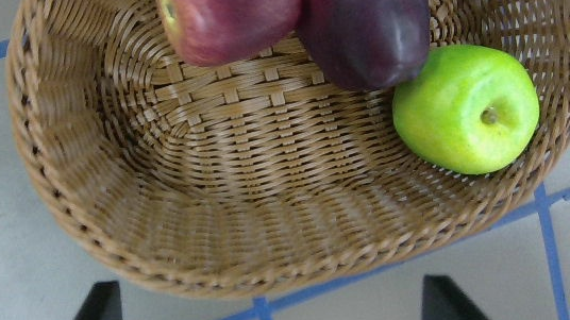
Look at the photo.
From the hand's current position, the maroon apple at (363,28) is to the right.
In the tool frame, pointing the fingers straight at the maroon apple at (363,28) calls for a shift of 5.5 centimeters to the right and 8.9 centimeters up.
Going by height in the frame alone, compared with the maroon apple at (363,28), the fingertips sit lower.
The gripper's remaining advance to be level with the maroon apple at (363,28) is 10.2 centimeters.
